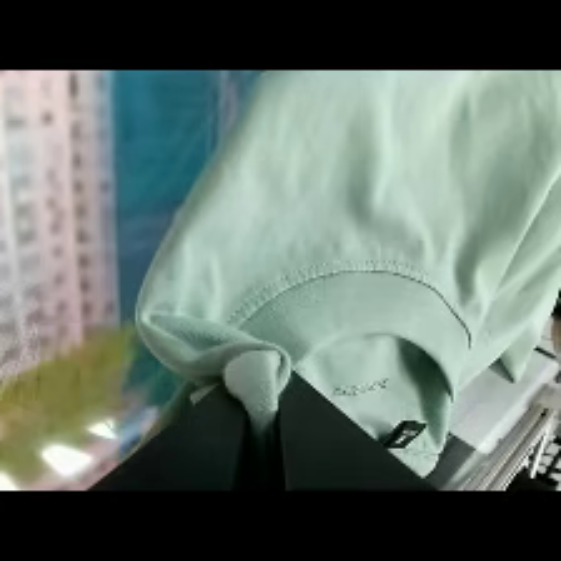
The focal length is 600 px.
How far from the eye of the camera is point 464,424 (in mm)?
587

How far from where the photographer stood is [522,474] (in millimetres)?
704

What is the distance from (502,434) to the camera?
25.97 inches

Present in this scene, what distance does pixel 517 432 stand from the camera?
75.4 cm

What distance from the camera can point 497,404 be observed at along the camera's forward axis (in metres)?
0.632

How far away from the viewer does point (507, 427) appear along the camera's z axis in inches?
26.06

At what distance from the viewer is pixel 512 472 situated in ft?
2.272

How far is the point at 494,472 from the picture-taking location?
0.688 meters

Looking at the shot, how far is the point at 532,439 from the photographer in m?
0.751
